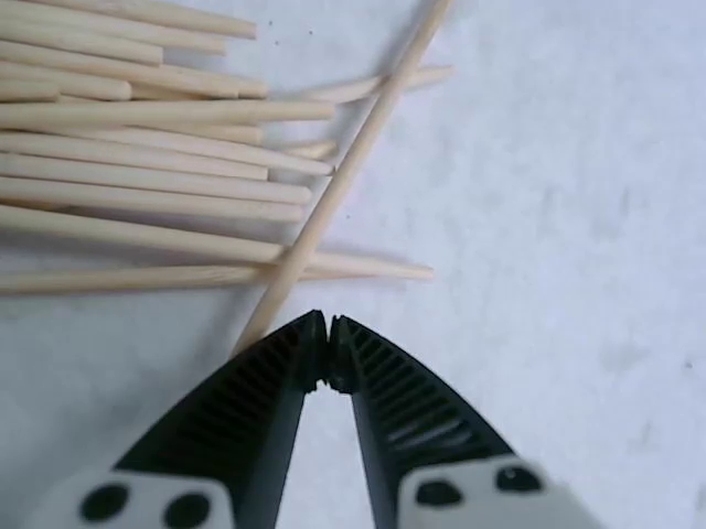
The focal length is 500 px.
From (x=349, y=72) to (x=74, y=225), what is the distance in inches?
3.66

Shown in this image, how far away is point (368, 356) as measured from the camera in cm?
11.9

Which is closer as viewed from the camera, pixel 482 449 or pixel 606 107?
pixel 482 449

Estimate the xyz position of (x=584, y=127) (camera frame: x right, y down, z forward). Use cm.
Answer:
(8.1, -5.1, 18.5)

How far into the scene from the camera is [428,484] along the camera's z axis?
7.9 centimetres

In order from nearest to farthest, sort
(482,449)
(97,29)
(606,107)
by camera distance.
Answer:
(482,449) < (97,29) < (606,107)

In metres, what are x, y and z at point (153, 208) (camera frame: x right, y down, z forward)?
(-0.057, -0.015, 0.134)

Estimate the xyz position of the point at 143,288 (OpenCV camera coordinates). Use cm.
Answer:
(-6.0, 0.6, 13.6)

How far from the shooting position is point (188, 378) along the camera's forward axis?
14.0 centimetres

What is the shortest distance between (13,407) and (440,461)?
0.356ft

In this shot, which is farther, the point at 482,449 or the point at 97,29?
the point at 97,29

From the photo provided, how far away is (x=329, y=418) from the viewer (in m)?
0.158

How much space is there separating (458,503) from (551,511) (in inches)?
0.53

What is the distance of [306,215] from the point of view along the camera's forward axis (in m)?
0.153

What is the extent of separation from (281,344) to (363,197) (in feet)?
0.190

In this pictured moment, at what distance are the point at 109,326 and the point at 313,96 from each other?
0.293ft

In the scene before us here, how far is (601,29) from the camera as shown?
0.194 meters

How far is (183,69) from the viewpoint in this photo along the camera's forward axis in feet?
0.456

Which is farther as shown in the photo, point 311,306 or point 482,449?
point 311,306

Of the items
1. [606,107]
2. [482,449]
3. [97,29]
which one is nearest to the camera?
[482,449]

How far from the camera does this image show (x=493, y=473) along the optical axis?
0.080m

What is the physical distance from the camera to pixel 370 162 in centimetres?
16.3

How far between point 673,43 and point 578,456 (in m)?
0.170
